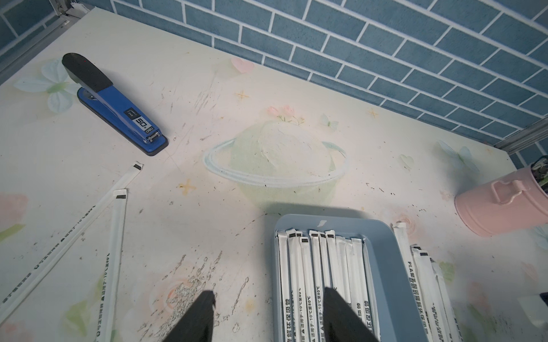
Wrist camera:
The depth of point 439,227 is 0.368m.
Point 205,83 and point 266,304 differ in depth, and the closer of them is point 266,304.
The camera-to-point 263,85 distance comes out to 0.422m.
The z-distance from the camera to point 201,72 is 0.391m.
